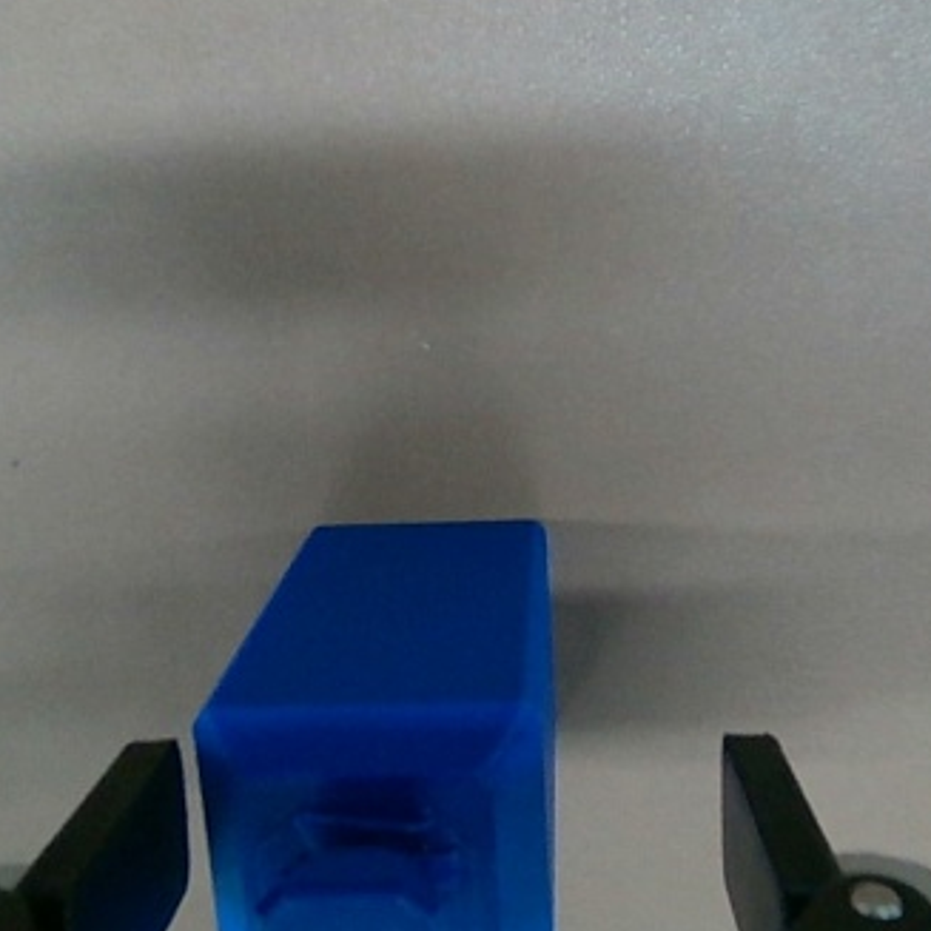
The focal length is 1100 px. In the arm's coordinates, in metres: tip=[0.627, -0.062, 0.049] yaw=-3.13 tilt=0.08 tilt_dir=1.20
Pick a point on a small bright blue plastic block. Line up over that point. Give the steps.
Small bright blue plastic block: at (382, 761)
Spot straight below the gripper: (462, 745)
Error right in the image ≈ -0.008 m
Error up in the image ≈ 0.006 m
Image right, in the arm's axes = (cos(yaw), sin(yaw)) = (cos(-3.13), sin(-3.13)) = (-1.000, -0.012)
Image up, in the arm's axes = (-sin(yaw), cos(yaw)) = (0.012, -1.000)
Move = error right × image right + error up × image up = -0.008 × (-1.000, -0.012) + 0.006 × (0.012, -1.000) = (0.008, -0.006) m
Goal = tip + move = (0.627, -0.062) + (0.008, -0.006) = (0.635, -0.068) m
Distance to move = √(0.008² + (-0.006)²) = 0.010 m
Lined up to begin with (within 0.02 m)? 0.010 < 0.02, so yes
